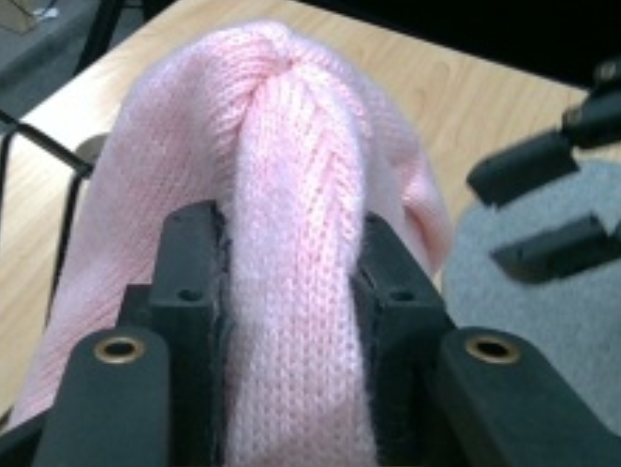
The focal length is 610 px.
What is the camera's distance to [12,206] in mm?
381

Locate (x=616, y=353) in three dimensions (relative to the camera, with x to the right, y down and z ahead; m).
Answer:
(0.157, 0.062, 0.348)

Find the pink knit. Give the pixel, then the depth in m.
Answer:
[288,291], 0.083 m

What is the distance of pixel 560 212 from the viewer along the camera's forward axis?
1.335 feet

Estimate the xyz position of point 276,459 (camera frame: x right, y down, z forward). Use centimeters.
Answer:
(-0.4, 2.8, 7.7)

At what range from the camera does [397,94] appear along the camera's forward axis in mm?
479

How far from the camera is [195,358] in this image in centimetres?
7.6

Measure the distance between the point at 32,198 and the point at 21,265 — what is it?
0.057m

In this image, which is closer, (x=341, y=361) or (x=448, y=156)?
(x=341, y=361)

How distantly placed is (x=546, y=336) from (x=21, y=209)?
0.323m

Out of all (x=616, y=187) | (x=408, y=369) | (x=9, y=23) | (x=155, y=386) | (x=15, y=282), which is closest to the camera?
(x=155, y=386)

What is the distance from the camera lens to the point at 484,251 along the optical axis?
1.251 ft

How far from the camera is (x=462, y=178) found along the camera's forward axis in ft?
1.398

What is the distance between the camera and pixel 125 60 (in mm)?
487

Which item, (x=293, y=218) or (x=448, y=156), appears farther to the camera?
(x=448, y=156)

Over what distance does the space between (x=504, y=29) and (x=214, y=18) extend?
0.997m

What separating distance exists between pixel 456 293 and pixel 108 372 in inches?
12.31

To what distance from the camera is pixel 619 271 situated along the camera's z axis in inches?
15.03
